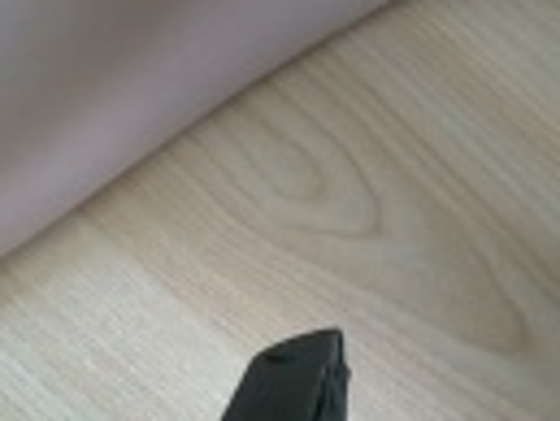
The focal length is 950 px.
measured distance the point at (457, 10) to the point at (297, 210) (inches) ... 1.9
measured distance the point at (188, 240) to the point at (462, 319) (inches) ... 2.2
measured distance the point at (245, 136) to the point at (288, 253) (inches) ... 1.0
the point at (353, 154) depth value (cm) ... 18.6
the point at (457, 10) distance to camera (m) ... 0.185
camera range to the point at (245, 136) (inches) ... 7.6
